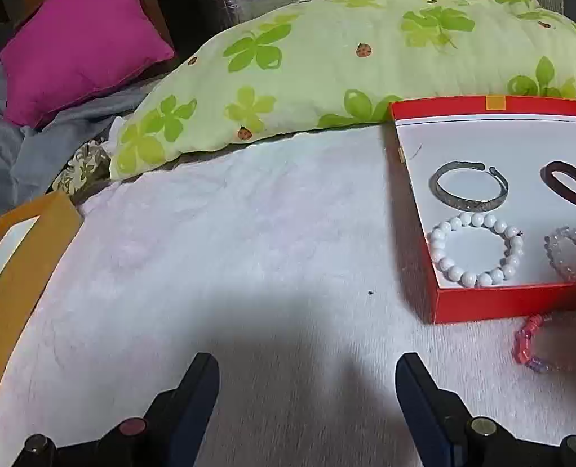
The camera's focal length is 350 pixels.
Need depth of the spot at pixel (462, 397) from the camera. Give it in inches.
about 5.8 in
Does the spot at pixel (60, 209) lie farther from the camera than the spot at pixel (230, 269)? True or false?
true
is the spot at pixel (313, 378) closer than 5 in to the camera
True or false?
false
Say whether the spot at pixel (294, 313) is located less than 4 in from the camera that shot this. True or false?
false
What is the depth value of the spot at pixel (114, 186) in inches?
about 18.8 in
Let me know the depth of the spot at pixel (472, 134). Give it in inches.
about 12.4 in
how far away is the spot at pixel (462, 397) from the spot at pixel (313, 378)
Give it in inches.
about 3.3 in
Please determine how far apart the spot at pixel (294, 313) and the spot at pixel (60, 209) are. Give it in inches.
about 14.2 in
